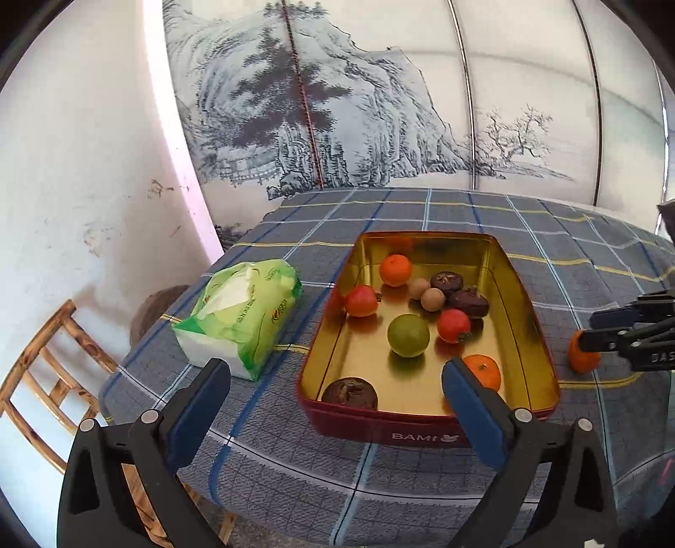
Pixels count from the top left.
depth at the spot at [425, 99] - 23 in
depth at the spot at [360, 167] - 29 in
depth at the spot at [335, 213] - 22 in
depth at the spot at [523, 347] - 7 in
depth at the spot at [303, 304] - 12 in
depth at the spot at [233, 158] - 31 in
